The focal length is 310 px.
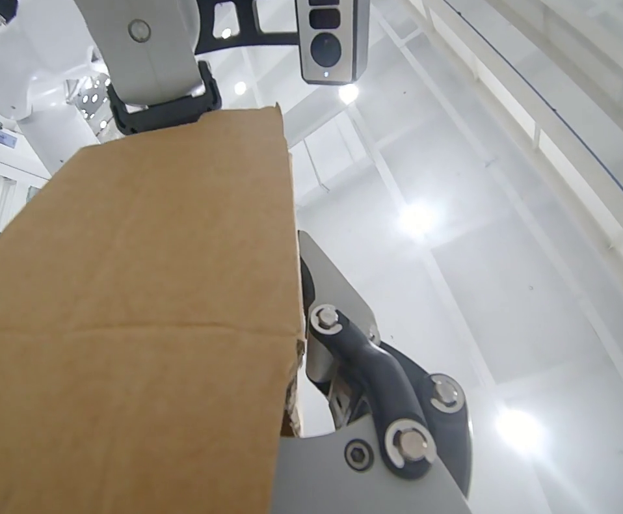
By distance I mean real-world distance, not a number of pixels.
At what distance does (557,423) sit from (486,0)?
6.779 m

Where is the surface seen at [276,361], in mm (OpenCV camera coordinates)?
(-6, 19, 58)

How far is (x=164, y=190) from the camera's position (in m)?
0.093

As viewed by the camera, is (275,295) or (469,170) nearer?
(275,295)

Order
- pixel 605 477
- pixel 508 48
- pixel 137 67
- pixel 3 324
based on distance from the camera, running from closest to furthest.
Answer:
pixel 3 324 < pixel 137 67 < pixel 605 477 < pixel 508 48

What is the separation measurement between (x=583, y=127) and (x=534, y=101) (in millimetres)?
790

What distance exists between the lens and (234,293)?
2.67 inches

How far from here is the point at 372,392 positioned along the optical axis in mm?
73

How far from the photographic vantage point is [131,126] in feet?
0.436

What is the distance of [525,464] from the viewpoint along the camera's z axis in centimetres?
467.4

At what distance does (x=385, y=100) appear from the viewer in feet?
19.586

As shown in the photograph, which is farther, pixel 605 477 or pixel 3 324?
pixel 605 477

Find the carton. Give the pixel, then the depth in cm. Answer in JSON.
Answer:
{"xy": [100, 341], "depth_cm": 5.8}

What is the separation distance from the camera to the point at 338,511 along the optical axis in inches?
2.17

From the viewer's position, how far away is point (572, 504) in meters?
4.347

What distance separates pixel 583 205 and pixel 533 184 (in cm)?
71.6

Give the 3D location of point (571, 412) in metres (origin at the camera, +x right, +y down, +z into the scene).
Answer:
(3.674, 2.203, 4.490)

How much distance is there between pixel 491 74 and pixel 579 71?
4.118 ft
